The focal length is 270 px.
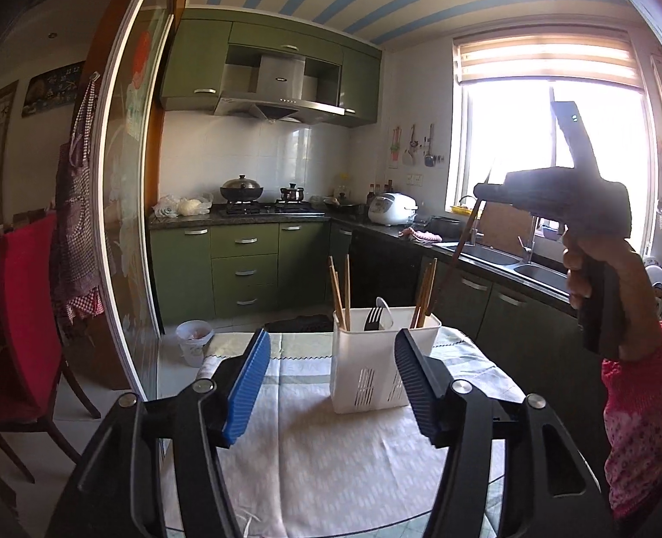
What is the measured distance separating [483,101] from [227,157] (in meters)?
2.015

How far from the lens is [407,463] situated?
11.03 inches

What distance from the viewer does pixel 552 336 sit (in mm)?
688

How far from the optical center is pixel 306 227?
188.9 centimetres

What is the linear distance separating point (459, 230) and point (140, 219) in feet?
6.291

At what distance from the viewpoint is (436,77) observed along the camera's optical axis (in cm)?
154.3

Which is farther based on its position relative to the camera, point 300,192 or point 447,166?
point 300,192

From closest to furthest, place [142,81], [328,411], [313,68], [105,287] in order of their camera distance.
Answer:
[328,411]
[105,287]
[142,81]
[313,68]

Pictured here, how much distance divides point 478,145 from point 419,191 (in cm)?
58.8

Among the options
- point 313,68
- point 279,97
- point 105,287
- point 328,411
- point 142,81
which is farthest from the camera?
point 313,68

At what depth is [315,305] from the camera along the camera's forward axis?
2165 millimetres

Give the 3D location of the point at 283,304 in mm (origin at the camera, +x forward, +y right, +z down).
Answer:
(2016, -362, 274)

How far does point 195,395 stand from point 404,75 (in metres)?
2.502

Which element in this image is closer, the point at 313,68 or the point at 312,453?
the point at 312,453

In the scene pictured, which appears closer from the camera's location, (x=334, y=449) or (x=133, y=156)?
(x=334, y=449)

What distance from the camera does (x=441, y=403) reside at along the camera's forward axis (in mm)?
74

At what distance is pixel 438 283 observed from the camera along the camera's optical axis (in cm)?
117.9

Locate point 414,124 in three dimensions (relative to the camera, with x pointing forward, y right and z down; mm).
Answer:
(1826, 656, -1144)

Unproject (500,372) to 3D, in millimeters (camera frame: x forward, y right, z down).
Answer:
(456, 360, 221)

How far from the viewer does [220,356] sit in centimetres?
47.2

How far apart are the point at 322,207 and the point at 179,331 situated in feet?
4.816

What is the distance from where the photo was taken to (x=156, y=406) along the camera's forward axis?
0.068 metres

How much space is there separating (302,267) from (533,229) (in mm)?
1554
